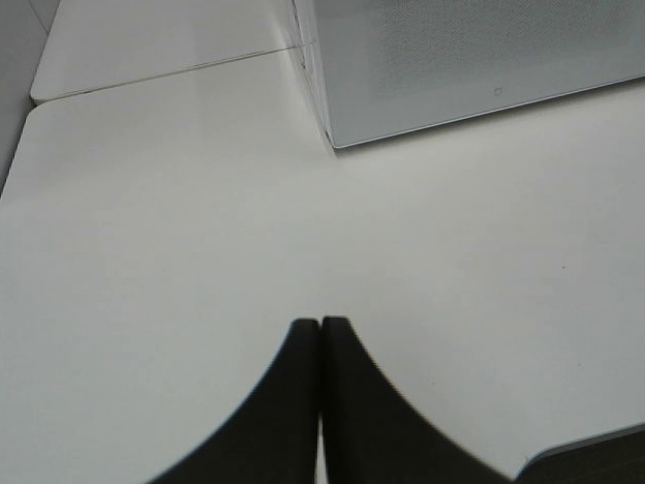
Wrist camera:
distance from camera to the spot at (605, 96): 21.2 in.
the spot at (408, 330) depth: 15.5 in.
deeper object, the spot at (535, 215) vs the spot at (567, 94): The spot at (567, 94).
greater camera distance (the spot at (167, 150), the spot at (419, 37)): The spot at (167, 150).
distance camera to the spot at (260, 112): 23.8 in.
